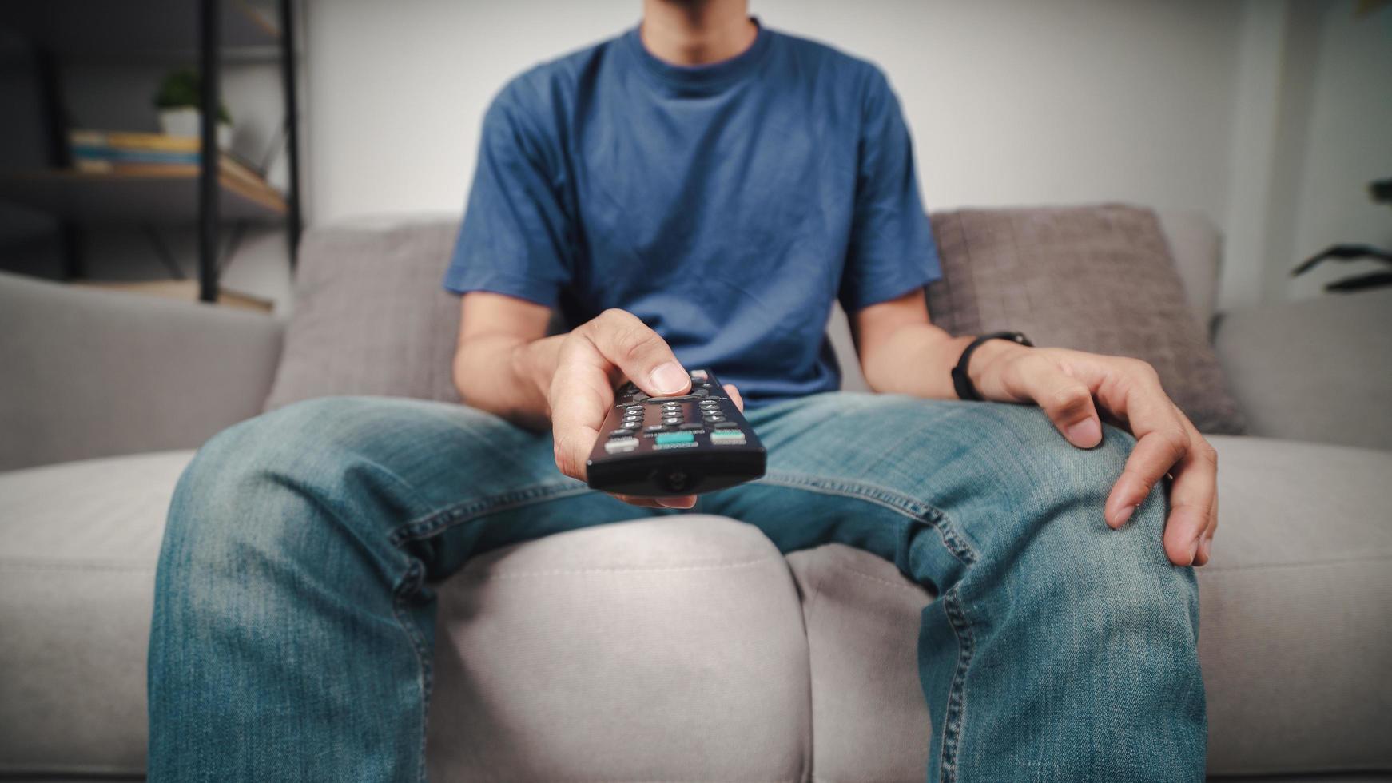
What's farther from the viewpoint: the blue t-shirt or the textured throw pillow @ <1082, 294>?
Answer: textured throw pillow
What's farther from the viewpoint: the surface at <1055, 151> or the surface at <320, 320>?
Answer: surface at <1055, 151>
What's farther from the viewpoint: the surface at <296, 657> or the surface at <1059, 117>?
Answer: surface at <1059, 117>
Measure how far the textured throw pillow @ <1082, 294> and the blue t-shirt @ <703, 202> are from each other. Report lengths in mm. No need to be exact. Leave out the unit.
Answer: 478
